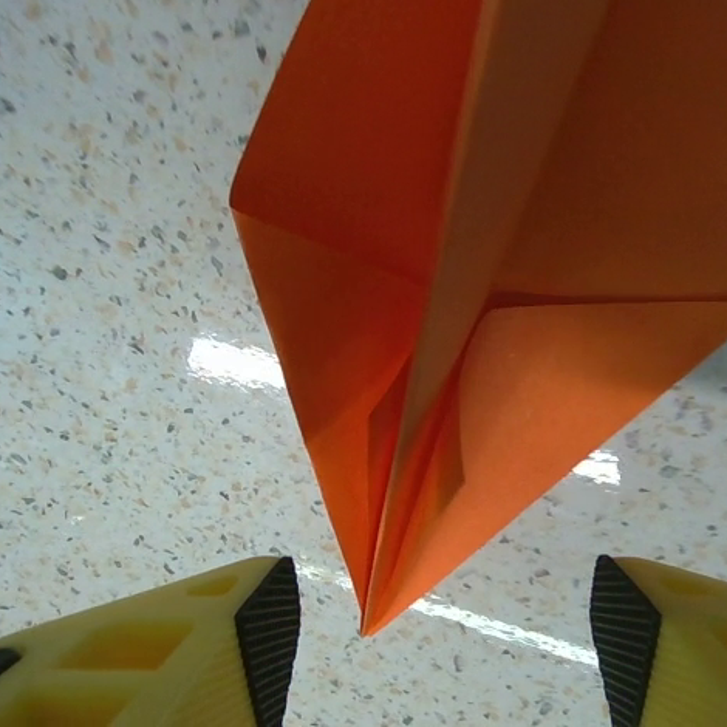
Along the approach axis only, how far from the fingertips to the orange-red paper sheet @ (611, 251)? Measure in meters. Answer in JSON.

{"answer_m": 0.037}

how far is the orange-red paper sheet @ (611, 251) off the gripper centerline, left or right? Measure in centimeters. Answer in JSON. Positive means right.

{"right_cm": 2.9}

